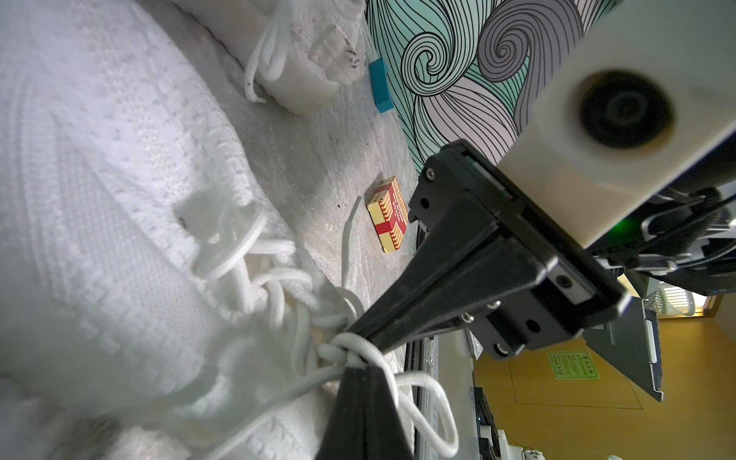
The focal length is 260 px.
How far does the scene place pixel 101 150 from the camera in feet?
0.232

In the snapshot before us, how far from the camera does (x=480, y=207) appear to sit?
0.379 feet

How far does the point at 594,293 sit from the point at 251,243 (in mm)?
140

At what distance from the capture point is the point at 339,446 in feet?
0.200

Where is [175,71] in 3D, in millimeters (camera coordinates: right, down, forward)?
(-68, -55, 93)

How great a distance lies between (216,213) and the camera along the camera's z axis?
0.305 feet

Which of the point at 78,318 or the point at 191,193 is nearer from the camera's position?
the point at 78,318

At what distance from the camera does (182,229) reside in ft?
0.267

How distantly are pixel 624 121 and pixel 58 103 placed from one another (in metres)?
0.143

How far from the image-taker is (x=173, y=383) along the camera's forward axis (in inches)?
3.02

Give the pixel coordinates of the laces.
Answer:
(345,348)

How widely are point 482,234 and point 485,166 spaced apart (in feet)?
0.136

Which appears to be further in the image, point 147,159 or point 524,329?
point 524,329

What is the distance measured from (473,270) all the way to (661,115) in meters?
0.067

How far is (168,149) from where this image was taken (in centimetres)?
8.8

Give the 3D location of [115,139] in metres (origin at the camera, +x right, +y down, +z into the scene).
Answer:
(-0.072, -0.026, 0.075)

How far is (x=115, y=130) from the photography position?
75mm

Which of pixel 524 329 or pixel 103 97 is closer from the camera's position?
pixel 103 97
